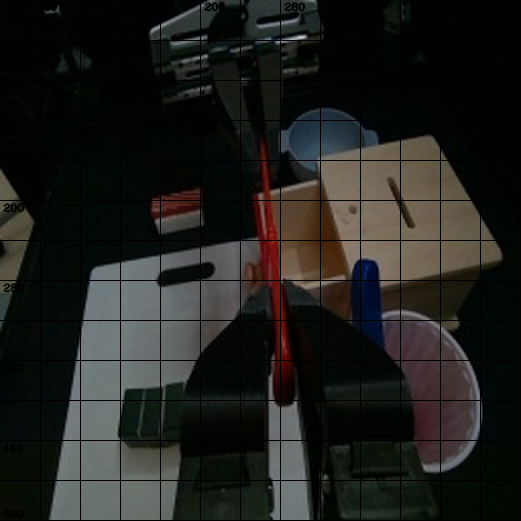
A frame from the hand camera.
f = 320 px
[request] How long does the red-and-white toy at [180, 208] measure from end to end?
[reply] 7.2 cm
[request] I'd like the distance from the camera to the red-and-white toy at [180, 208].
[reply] 47.4 cm
